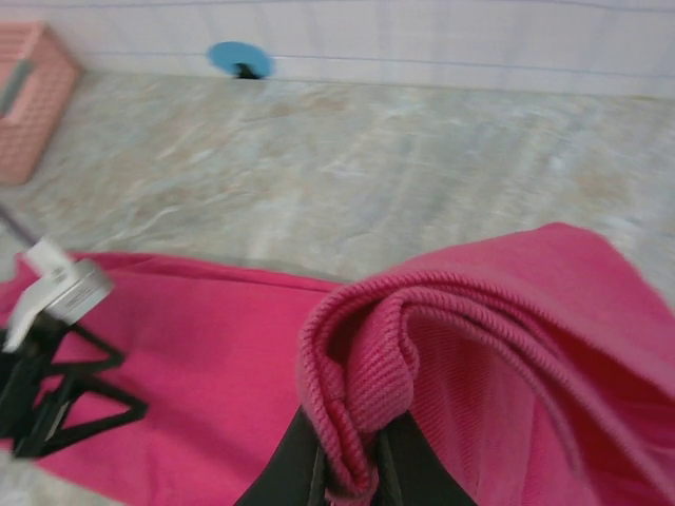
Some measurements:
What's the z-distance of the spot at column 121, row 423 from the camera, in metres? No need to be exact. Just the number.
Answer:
0.33
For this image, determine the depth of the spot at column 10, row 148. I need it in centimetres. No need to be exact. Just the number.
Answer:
52
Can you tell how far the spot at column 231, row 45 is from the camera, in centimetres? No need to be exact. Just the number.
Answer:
50
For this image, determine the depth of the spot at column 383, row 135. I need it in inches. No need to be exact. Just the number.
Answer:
19
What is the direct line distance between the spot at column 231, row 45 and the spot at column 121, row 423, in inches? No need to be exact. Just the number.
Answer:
17
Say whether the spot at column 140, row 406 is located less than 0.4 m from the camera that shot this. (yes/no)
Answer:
yes
